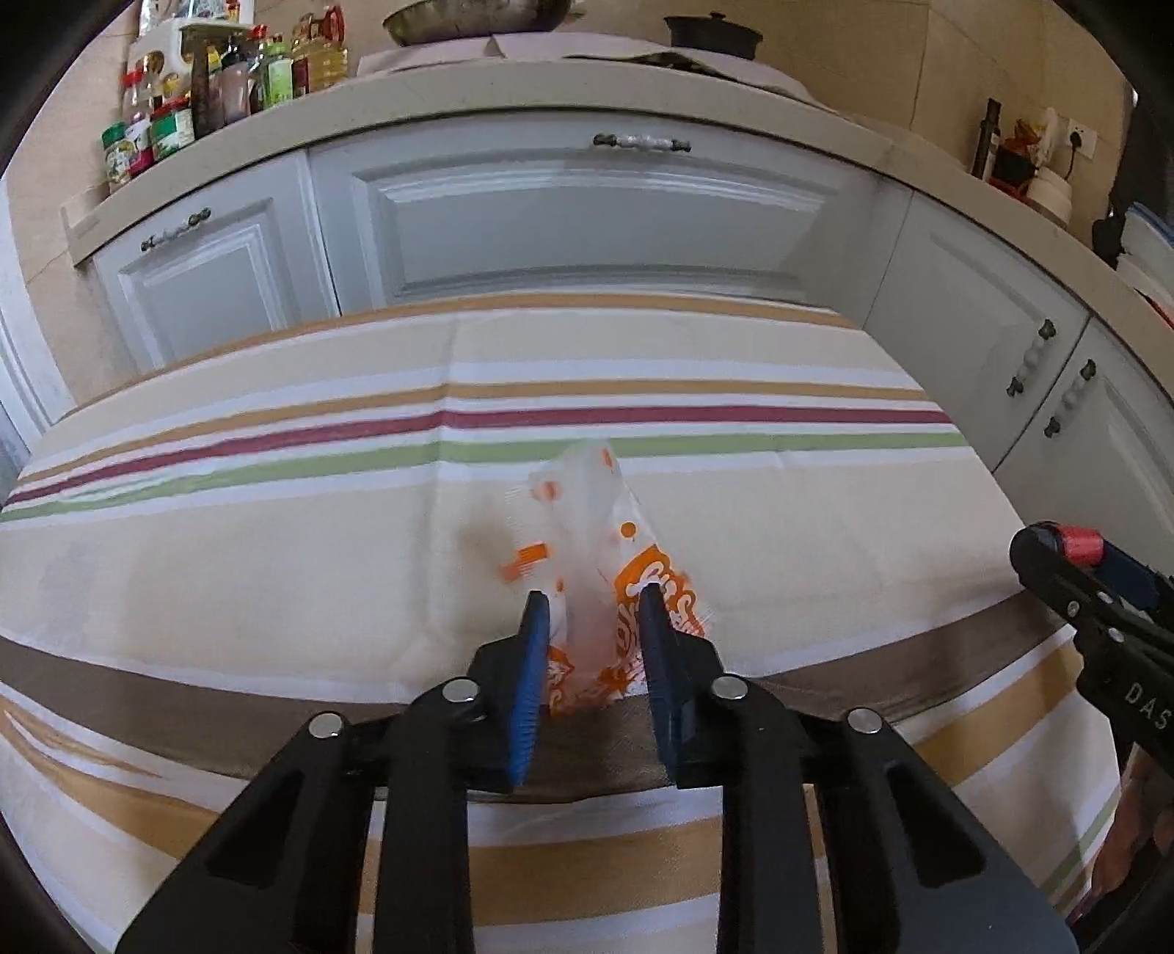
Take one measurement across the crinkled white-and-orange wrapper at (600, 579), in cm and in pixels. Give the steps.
True size ≈ 6.9 cm
Opposite edges: (559, 457), (639, 693)
Size in pixels = √((639 − 559)² + (693 − 457)²) = 249 px
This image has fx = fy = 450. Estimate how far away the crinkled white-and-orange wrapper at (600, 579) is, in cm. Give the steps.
Distance = focal length × true size ÷ size in pixels = 450 × 6.9 ÷ 249 = 12.5 cm
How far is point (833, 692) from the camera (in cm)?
11.7
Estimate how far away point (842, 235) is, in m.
0.557
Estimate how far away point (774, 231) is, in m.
0.546
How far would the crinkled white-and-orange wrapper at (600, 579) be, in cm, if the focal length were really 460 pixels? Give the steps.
Distance = focal length × true size ÷ size in pixels = 460 × 6.9 ÷ 249 = 12.7 cm
